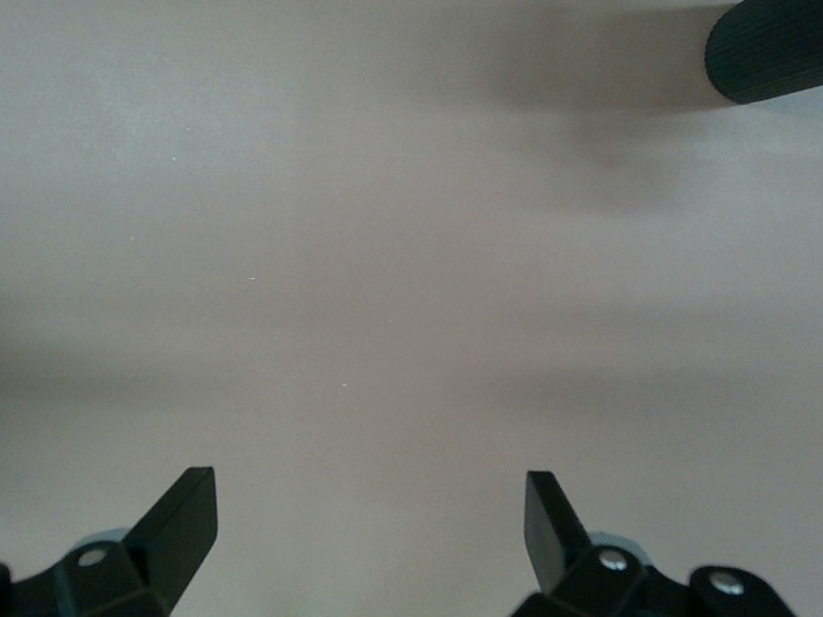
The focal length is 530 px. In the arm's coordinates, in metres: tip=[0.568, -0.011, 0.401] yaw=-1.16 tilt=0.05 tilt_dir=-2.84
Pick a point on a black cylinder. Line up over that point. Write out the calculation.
Black cylinder: pixel (775, 45)
Where the gripper would land: (398, 287)
Offset right in the image ≈ 0.292 m
Offset up in the image ≈ 0.205 m
Image right, in the arm's axes = (cos(yaw), sin(yaw)) = (cos(-1.16), sin(-1.16)) = (0.399, -0.917)
Image up, in the arm's axes = (-sin(yaw), cos(yaw)) = (0.917, 0.399)
Move = offset right * image right + offset up * image up = 0.292 * (0.399, -0.917) + 0.205 * (0.917, 0.399) = (0.304, -0.186) m
Goal = tip + move = (0.568, -0.011) + (0.304, -0.186) = (0.872, -0.197) m
Distance to move = sqrt(0.304^2 + (-0.186)^2) = 0.356 m
Lined up before the move (within 0.02 m)? 0.356 >= 0.02, so no
